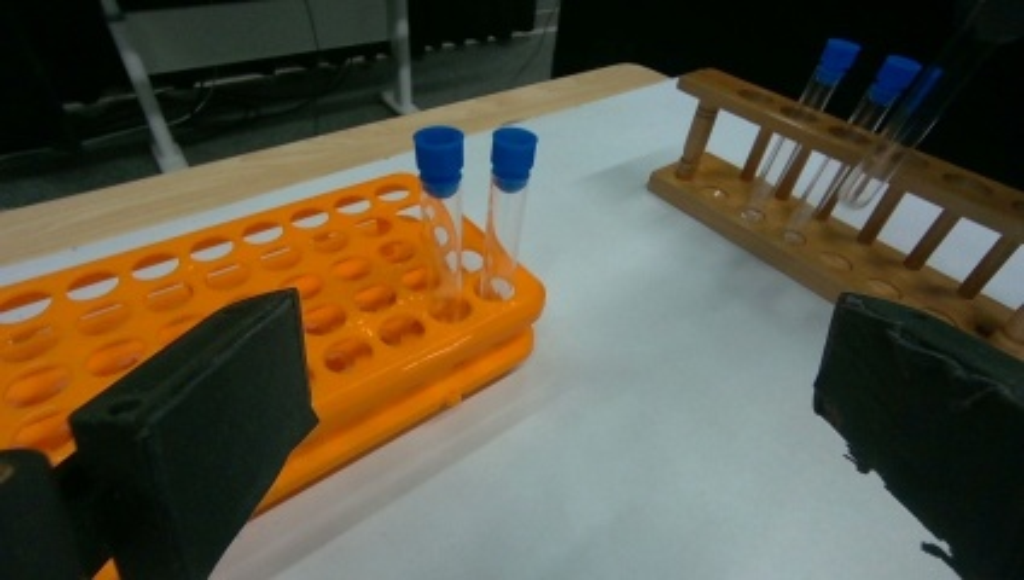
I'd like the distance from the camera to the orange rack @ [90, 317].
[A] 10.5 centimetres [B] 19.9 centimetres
B

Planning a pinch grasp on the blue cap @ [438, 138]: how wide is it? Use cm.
1.5 centimetres

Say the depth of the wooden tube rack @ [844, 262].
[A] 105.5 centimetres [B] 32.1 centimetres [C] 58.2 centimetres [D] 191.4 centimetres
B

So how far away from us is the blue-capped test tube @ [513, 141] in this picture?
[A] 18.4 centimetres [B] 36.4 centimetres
A

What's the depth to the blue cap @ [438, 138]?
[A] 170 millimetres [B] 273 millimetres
A

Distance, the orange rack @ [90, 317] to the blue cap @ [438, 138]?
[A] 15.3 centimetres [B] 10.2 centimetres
A

